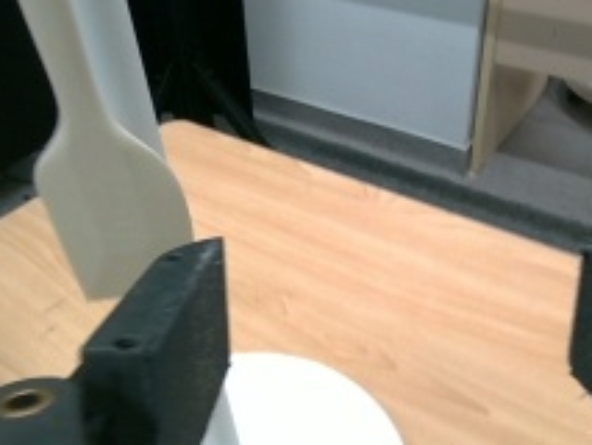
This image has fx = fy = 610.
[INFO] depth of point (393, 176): 167.0cm
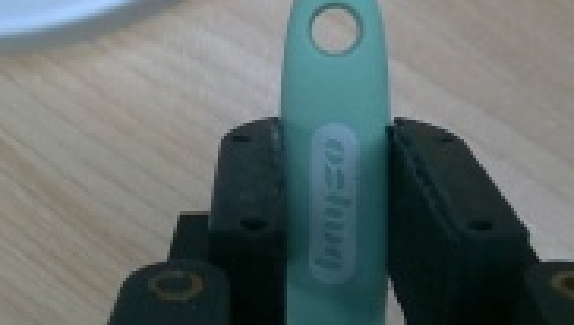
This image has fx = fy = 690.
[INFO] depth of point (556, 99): 16.4cm
